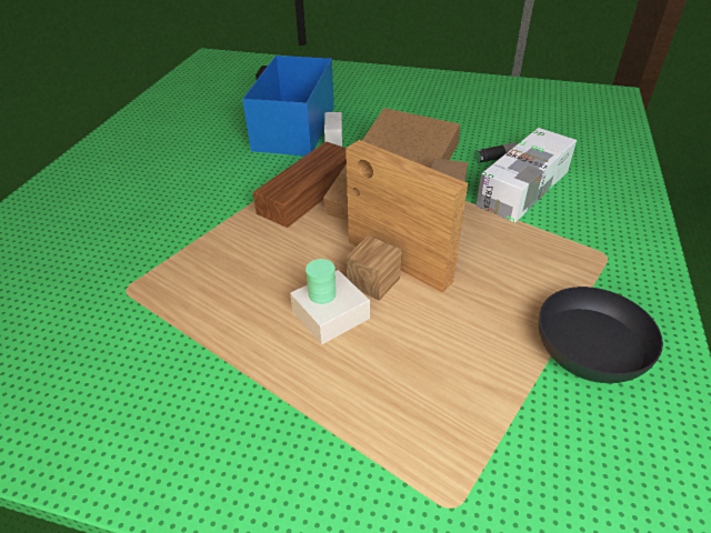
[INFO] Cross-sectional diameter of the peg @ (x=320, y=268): 32 mm
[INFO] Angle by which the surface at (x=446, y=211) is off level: 90 deg
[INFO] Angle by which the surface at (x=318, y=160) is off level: 0 deg
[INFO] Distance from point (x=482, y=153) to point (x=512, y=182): 149 mm
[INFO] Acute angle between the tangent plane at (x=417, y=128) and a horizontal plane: 13 deg
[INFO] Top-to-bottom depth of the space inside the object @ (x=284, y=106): 93 mm
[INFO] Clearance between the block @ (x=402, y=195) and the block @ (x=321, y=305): 74 mm
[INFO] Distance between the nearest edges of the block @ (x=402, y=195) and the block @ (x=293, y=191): 90 mm
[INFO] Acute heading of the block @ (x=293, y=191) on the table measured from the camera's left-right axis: 55 deg
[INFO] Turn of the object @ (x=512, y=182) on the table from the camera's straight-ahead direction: 41 deg
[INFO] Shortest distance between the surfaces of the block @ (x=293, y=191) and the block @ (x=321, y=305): 142 mm
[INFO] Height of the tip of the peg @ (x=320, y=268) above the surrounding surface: 40 mm
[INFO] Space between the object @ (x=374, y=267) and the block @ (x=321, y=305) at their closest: 11 mm
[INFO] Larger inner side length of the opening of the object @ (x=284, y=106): 181 mm
